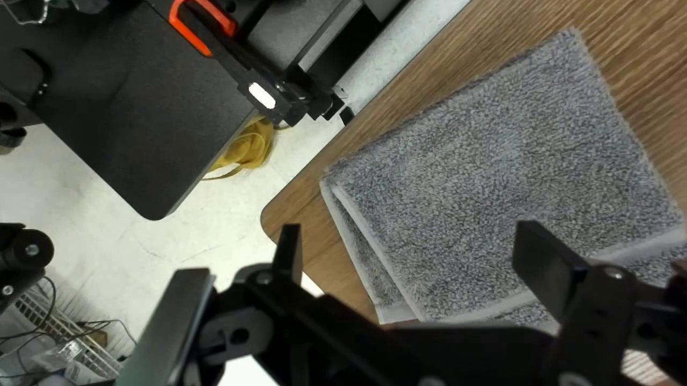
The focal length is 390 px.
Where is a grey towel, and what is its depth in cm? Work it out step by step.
Position in the image: (498, 177)
Endpoints: (392, 279), (637, 138)
Apparent size = sqrt((637 - 392)^2 + (279 - 138)^2) = 283 px
Real size: about 17.6 cm
Depth = focal length * real size / apparent size = 390 * 17.6 / 283 = 24.3 cm
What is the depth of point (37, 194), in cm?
128.3
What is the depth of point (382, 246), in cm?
28.3
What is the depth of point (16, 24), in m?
0.310
